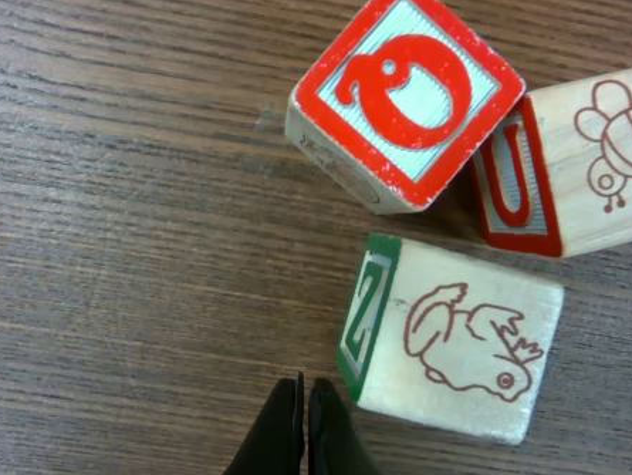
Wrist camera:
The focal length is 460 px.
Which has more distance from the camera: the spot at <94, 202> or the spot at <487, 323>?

the spot at <94, 202>

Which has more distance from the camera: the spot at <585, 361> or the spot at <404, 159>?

the spot at <585, 361>

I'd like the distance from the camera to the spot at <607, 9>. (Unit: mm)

approximately 110 mm

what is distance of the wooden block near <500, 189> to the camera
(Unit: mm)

approximately 96 mm

